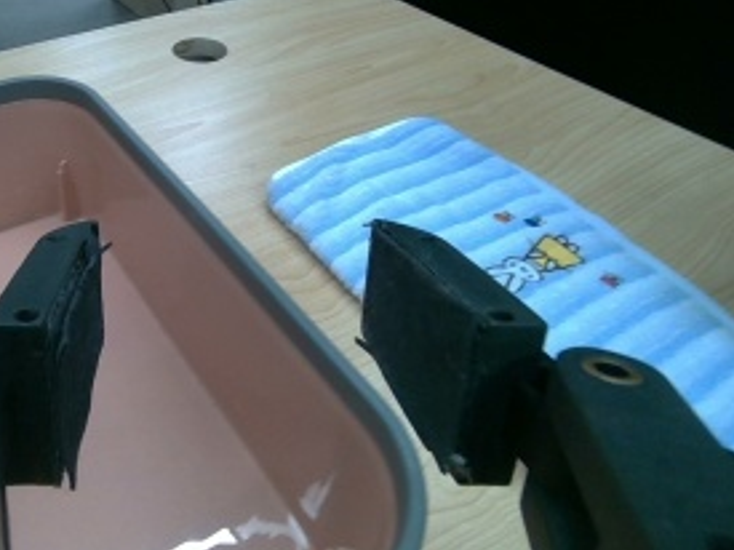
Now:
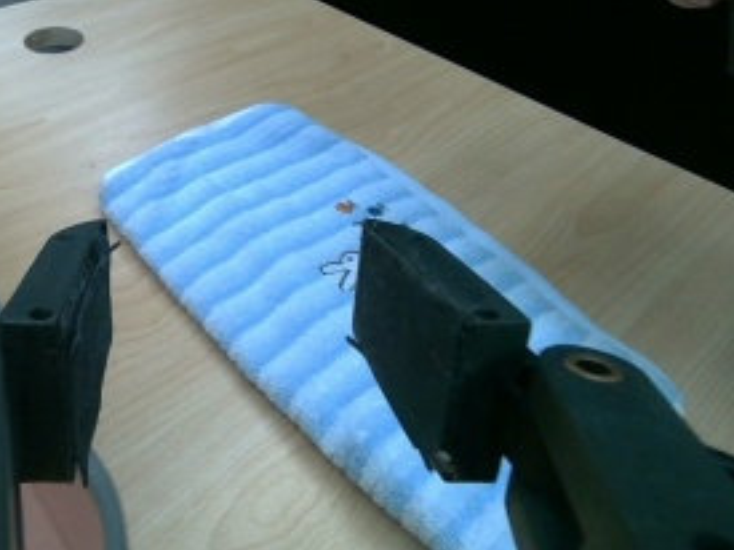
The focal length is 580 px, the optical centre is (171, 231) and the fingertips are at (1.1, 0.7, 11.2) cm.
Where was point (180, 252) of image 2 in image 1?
[349, 247]
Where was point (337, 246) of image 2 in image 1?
[498, 252]
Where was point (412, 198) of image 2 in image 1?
[567, 213]
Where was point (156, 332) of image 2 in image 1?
[331, 317]
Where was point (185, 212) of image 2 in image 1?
[350, 212]
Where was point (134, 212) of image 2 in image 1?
[304, 209]
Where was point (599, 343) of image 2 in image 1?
out of view
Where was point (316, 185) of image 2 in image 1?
[472, 195]
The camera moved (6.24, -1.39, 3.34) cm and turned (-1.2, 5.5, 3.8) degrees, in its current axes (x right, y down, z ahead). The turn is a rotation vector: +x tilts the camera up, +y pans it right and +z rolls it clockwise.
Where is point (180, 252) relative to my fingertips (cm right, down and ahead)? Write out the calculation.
Match in image 1: (349, 247)
Lens distortion: small
Corrected for the turn = (349, 247) rotated by (1.2, -5.5, -3.8) degrees = (290, 225)
Parallax in x = 290 - 180 = 110 px
Pixels from centre = 290 - 171 = 119 px
Depth = (focal length × move right - pixels from centre × move ahead) / parallax = (580 × 6.24 - 119 × 3.34) / 110 = (3619.2 - 397.46) / 110 = 3221.74 / 110 = 29.3 cm
Right of the camera = (x - centre x) × depth / focal length = (180 - 171) × 29.3 / 580 = 0.5 cm
Down from the camera = (y - centre y) × depth / focal length = (252 - 231) × 29.3 / 580 = 1.1 cm
From the fingertips = (right, down, depth) - fingertips = (0.5, 1.1, 29.3) - (1.1, 0.7, 11.2) = (-0.6, 0.4, 18.1) cm
Would the fingertips close on that exact spot? no
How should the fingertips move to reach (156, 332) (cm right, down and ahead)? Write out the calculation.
Match in image 1: (331, 317)
Lens distortion: small
Corrected for the turn = (331, 317) rotated by (1.2, -5.5, -3.8) degrees = (277, 294)
Parallax in x = 277 - 156 = 121 px
Pixels from centre = 277 - 171 = 106 px
Depth = (focal length × move right - pixels from centre × move ahead) / parallax = (580 × 6.24 - 106 × 3.34) / 121 = (3619.2 - 354.04) / 121 = 3265.16 / 121 = 27.0 cm
Right of the camera = (x - centre x) × depth / focal length = (156 - 171) × 27.0 / 580 = -0.7 cm
Down from the camera = (y - centre y) × depth / focal length = (332 - 231) × 27.0 / 580 = 4.7 cm
From the fingertips = (right, down, depth) - fingertips = (-0.7, 4.7, 27.0) - (1.1, 0.7, 11.2) = (-1.8, 4.0, 15.8) cm
Would the fingertips close on that exact spot? no
